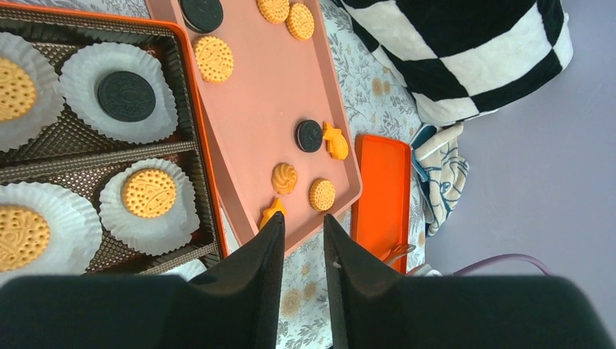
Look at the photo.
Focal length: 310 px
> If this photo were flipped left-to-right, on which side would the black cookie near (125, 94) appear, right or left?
Right.
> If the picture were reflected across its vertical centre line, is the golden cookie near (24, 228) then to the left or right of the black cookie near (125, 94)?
Right.
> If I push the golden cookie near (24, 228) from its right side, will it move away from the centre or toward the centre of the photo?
Away from the centre.
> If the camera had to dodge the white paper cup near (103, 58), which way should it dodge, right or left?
Right.
